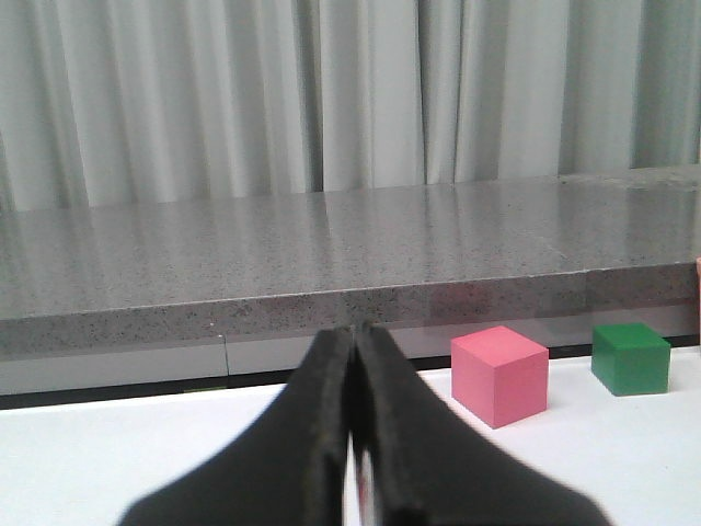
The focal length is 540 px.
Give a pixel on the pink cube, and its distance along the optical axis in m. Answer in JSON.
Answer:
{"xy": [501, 376], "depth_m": 0.448}

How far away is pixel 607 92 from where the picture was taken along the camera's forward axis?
1.16 meters

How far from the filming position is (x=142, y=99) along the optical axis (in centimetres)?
109.7

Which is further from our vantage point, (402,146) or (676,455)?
(402,146)

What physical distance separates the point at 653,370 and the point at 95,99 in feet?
3.52

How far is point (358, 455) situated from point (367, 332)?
26mm

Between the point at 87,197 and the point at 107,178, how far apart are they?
7.0 centimetres

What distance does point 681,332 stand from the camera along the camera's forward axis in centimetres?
56.9

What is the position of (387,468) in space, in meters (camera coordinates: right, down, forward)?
(0.004, 0.029, 0.068)

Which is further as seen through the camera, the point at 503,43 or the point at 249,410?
the point at 503,43

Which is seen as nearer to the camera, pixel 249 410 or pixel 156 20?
pixel 249 410

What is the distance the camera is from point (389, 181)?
45.58 inches

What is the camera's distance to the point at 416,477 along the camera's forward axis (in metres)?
0.06

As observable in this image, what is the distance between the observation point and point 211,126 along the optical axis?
44.46 inches

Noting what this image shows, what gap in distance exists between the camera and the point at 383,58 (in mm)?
1089

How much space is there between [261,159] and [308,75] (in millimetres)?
203

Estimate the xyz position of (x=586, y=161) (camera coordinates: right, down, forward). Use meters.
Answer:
(0.530, -0.173, 1.219)

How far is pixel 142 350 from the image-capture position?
1.760 ft
